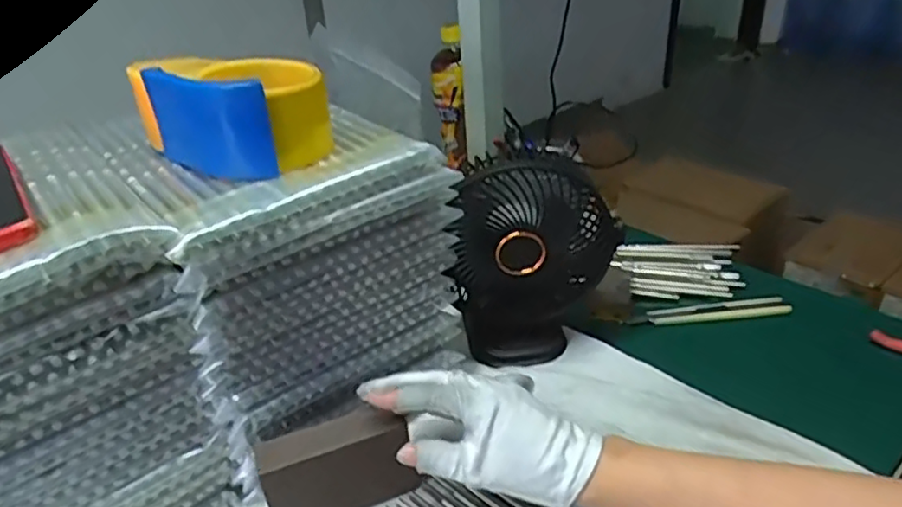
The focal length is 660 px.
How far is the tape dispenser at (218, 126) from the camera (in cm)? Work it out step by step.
Edges: (141, 119), (330, 119)
True size ≈ 12.8 cm
Size in the image = 330 - 141 = 189 px
Depth = focal length · true size / size in the image = 660 · 12.8 / 189 = 44.7 cm
